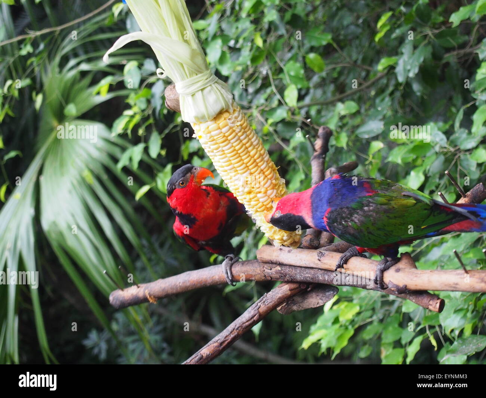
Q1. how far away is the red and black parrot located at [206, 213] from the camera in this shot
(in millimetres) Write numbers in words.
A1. Seven hundred twenty-four millimetres.

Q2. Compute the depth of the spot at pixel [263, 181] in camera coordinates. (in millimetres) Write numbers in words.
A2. Six hundred fifty-two millimetres.

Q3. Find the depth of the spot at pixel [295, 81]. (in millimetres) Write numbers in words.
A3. Eight hundred seventy-two millimetres.

